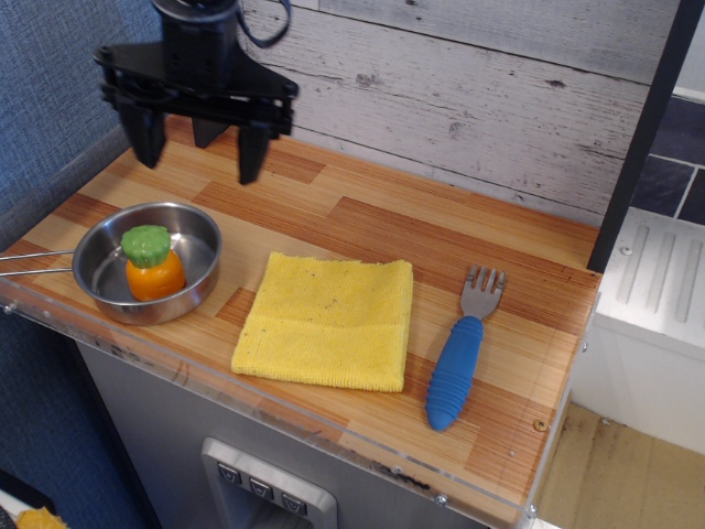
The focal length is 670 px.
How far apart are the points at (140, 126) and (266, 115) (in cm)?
6.7
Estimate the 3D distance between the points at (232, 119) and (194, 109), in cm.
2.1
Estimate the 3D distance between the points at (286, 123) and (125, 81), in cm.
8.4
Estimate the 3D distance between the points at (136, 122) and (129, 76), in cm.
2.3
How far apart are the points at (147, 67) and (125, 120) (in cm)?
3.3
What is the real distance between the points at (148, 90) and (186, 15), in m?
0.07
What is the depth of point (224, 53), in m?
0.32
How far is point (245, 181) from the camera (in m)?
0.38
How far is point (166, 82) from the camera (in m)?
0.33
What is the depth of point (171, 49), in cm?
31.4
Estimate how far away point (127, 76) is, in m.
0.34
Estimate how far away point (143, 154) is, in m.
0.37
